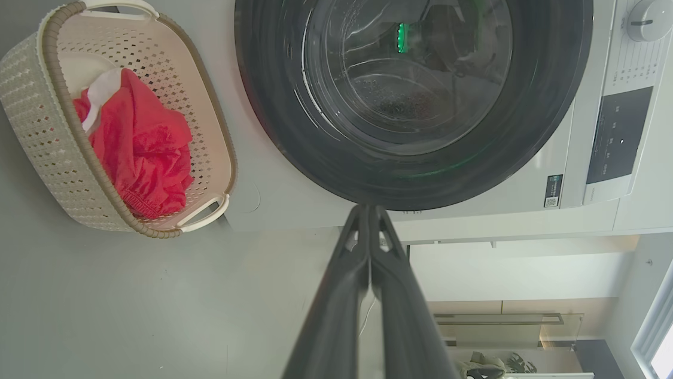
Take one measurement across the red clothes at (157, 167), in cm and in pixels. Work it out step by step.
Physical size ≈ 17.7 cm
Edges: (115, 92), (181, 209)
Apparent size = √((181 − 115)² + (209 − 92)²) = 134 px
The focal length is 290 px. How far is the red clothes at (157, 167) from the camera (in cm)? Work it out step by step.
Depth = focal length × physical size ÷ apparent size = 290 × 17.7 ÷ 134 = 38.3 cm
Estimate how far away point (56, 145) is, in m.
0.250
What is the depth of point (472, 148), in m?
0.418
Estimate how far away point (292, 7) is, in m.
0.359
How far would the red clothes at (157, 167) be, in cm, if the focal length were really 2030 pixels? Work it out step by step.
Depth = focal length × physical size ÷ apparent size = 2030 × 17.7 ÷ 134 = 268.1 cm
